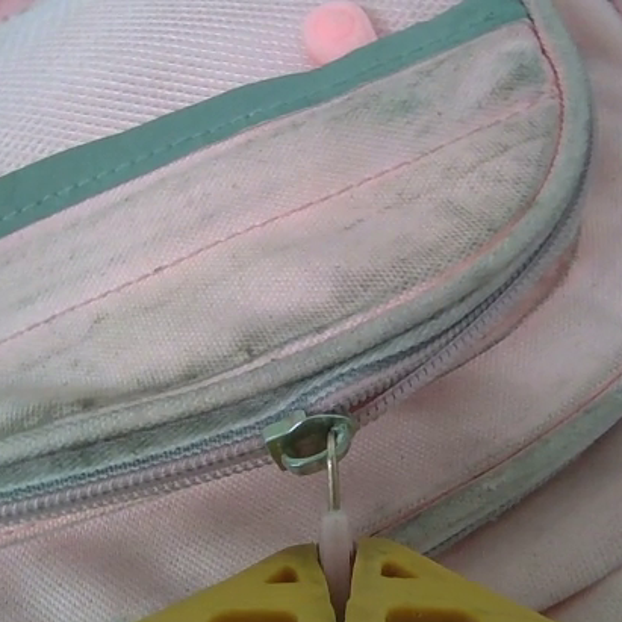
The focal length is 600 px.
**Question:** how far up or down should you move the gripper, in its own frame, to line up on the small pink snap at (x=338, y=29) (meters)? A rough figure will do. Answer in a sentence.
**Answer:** Move the gripper 0.08 m up.

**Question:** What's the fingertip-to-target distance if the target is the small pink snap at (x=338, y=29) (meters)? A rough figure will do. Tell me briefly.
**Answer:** Looks like 0.10 m.

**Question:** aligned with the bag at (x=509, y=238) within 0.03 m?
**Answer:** no

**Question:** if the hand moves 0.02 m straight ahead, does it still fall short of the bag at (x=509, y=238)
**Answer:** yes

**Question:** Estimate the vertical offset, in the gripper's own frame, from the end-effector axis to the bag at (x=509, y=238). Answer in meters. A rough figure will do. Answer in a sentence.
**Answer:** Shift 0.04 m up.

